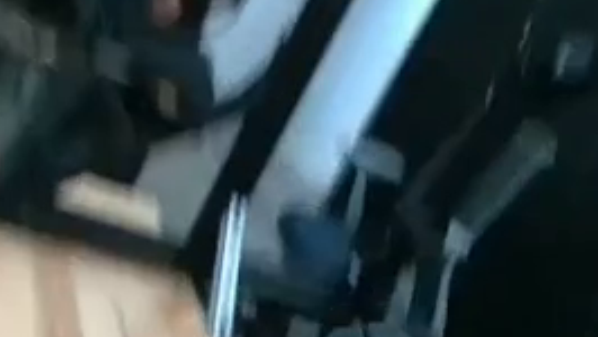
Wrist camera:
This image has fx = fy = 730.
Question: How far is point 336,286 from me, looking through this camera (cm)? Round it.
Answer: It's roughly 96 centimeters from the lens.

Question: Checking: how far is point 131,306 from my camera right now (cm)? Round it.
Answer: 71 centimeters from the camera.

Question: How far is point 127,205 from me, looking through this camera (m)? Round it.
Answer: It's about 0.85 meters away.

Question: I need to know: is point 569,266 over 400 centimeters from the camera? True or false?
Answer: False

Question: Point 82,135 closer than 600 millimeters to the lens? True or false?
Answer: True

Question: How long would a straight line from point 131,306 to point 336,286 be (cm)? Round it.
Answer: Estimated: 33 centimeters.

